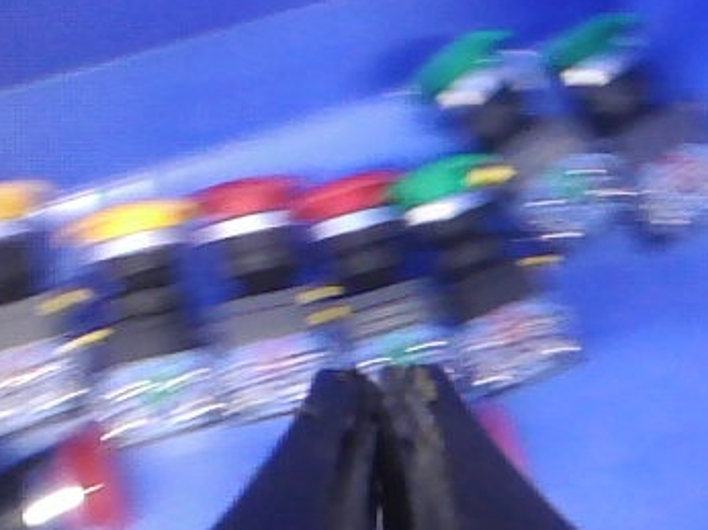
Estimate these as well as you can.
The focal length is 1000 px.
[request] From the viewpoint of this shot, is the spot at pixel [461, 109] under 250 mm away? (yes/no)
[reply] No.
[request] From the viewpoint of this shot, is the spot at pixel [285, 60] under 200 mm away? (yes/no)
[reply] No.
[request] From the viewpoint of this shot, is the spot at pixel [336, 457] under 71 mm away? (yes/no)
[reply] No.
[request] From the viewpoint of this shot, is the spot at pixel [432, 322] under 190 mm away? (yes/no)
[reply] No.
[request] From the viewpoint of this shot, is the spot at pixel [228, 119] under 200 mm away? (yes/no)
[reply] No.
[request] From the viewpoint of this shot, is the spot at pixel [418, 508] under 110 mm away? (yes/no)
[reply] Yes.
